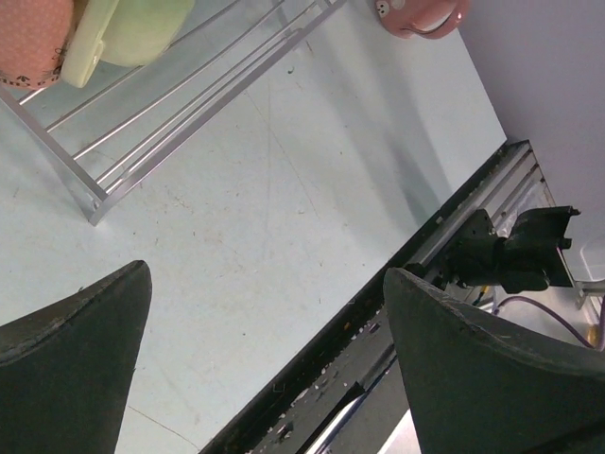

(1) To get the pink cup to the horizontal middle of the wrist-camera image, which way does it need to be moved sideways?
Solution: right
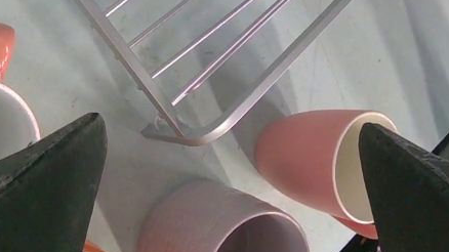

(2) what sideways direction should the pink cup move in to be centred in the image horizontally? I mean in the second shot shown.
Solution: left
